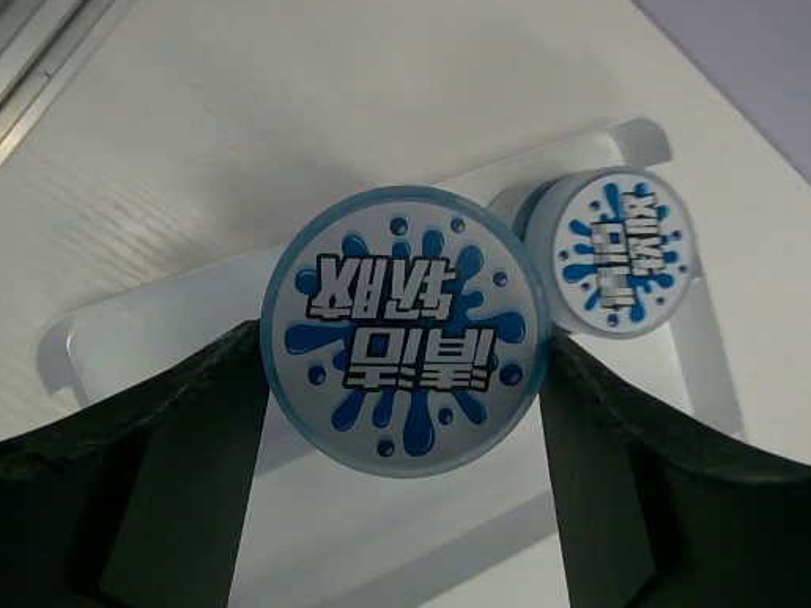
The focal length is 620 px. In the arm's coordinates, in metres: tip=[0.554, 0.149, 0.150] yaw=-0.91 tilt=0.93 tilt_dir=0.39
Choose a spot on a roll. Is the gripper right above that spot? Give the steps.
Roll: at (402, 329)
Where the gripper would land: (404, 342)
Error right in the image ≈ -0.006 m
Error up in the image ≈ 0.004 m
Image right, in the arm's axes = (cos(yaw), sin(yaw)) = (cos(-0.91), sin(-0.91)) = (0.614, -0.790)
Image up, in the arm's axes = (-sin(yaw), cos(yaw)) = (0.790, 0.614)
Move = error right * image right + error up * image up = -0.006 * (0.614, -0.790) + 0.004 * (0.790, 0.614) = (-0.001, 0.007) m
New position = tip + move = (0.554, 0.149) + (-0.001, 0.007) = (0.553, 0.156) m
Length of the move = sqrt((-0.001)^2 + 0.007^2) = 0.007 m
Lined up (within 0.02 m)? 0.007 < 0.02, so yes
